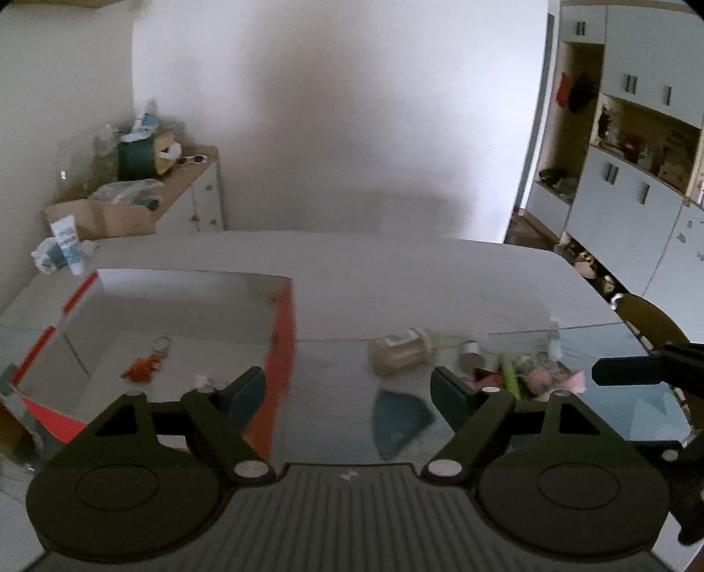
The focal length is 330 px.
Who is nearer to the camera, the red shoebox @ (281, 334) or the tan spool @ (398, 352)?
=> The red shoebox.
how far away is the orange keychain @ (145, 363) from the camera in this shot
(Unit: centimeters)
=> Around 35 cm.
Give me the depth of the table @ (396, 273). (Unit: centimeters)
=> Around 57 cm.
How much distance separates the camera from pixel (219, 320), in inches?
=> Around 15 in.
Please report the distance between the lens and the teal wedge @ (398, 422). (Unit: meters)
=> Around 0.34 m.
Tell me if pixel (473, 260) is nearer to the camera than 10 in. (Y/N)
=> N.
